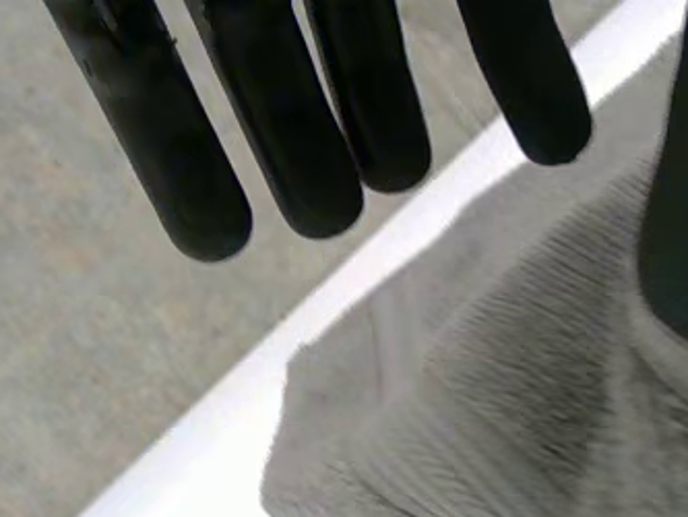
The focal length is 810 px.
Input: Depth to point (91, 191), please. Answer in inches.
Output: 25.2
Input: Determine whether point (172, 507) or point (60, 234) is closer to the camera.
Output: point (172, 507)
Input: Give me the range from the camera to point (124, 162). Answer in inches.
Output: 25.3
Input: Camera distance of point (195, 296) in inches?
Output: 26.0
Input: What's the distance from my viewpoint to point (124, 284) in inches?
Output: 25.6
